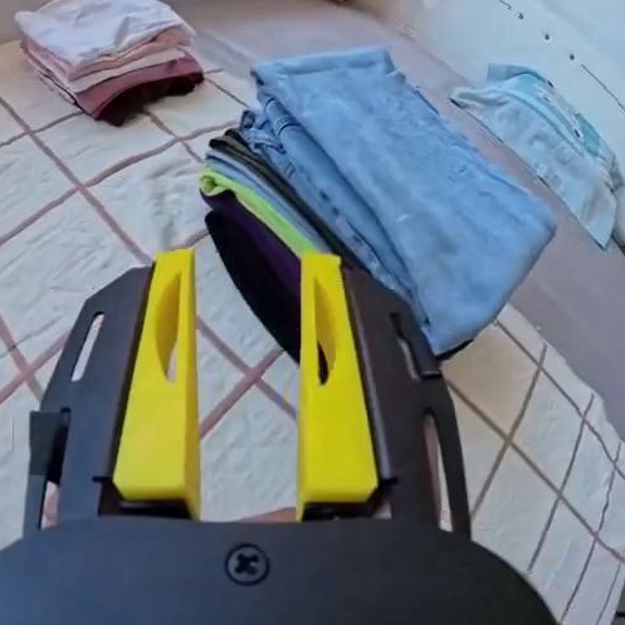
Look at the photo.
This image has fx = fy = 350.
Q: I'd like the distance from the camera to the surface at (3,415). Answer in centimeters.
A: 25.6 centimeters or so.
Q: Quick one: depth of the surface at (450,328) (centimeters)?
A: It's roughly 38.1 centimeters from the lens.
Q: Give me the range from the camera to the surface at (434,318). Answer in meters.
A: It's roughly 0.382 meters from the lens.
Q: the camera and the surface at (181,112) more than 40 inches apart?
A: No
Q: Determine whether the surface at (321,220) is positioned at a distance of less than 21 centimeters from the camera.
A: No
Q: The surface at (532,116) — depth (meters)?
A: That's 1.144 meters.
